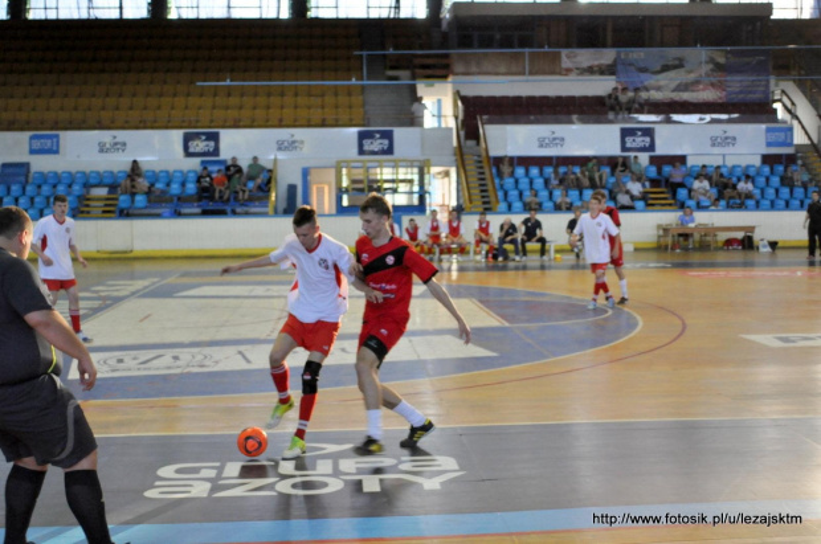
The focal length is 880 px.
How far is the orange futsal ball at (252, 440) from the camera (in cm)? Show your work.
Endpoints: (236, 442), (268, 442)
Physical span ≈ 21.3 cm
Apparent span = 268 − 236 = 32 px
Distance = focal length × physical span / apparent span = 880 × 21.3 / 32 = 585.8 cm
